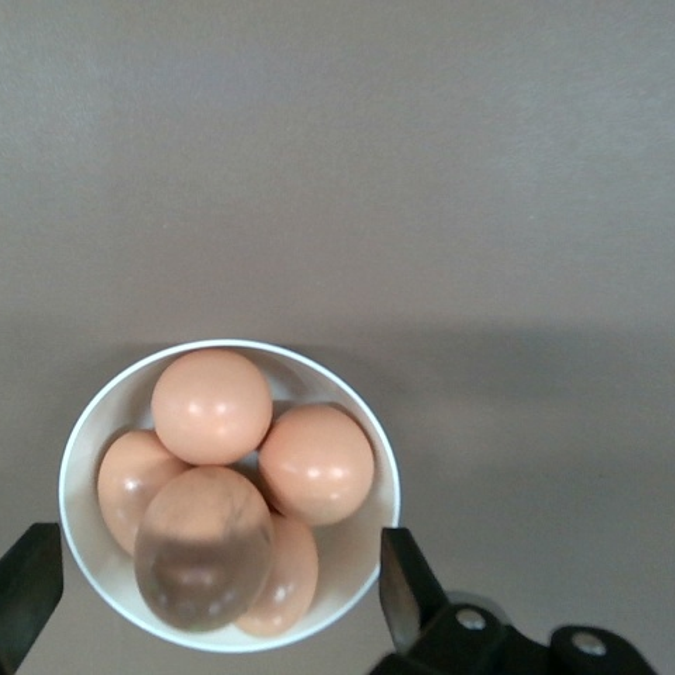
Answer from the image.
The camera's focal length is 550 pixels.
Please estimate how far the white bowl near x=300, y=380 lies ahead of the gripper tips along its pointing axis. Answer in cm.

About 4.2 centimetres

In this image, is the egg near x=211, y=401 less than 10 centimetres from the tips of the fingers? Yes or no?

Yes

left/right + up/down from the gripper axis to the white bowl near x=300, y=380
Answer in cm.

Right: 2.6 centimetres / up: 4.0 centimetres

